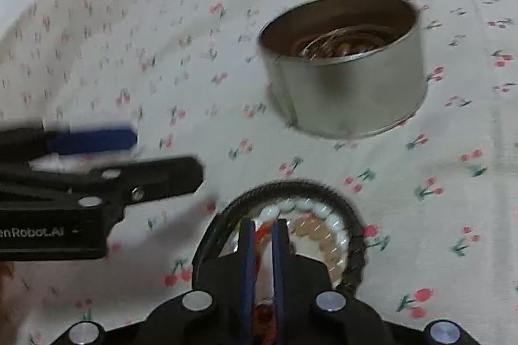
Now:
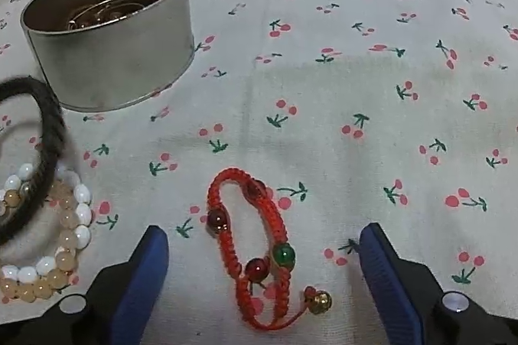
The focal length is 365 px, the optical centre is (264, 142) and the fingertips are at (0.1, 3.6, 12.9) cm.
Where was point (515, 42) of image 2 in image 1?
out of view
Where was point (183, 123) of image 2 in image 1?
[443, 149]
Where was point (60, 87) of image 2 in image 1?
[310, 116]
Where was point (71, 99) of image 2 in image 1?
[320, 127]
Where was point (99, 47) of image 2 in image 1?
[352, 78]
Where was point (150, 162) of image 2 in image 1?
[417, 187]
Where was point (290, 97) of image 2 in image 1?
out of view
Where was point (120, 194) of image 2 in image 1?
[389, 217]
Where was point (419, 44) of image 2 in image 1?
out of view
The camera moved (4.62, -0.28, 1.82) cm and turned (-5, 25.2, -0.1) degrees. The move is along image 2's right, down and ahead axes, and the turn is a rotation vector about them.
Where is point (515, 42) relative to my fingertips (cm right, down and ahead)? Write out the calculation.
Match in image 1: out of view, so can't triangulate
Estimated depth ≈ 18.3 cm
Right of the camera ≈ 15.8 cm
Down from the camera ≈ -6.3 cm
Offset = (right, down, depth) − fingertips = (15.8, -6.3, 18.3) − (0.1, 3.6, 12.9) = (15.7, -9.9, 5.4) cm
Between the fingers? no
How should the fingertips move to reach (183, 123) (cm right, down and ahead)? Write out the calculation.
Match in image 1: (443, 149)
Lens distortion: too large to triangulate
Estimated depth ≈ 16.3 cm
Right of the camera = (x − centre x) × depth ÷ focal length = (183 − 264) × 16.3 ÷ 365 = -3.6 cm
Down from the camera = (y − centre y) × depth ÷ focal length = (123 − 142) × 16.3 ÷ 365 = -0.8 cm
Offset = (right, down, depth) − fingertips = (-3.6, -0.8, 16.3) − (0.1, 3.6, 12.9) = (-3.7, -4.4, 3.4) cm
Between the fingers? no
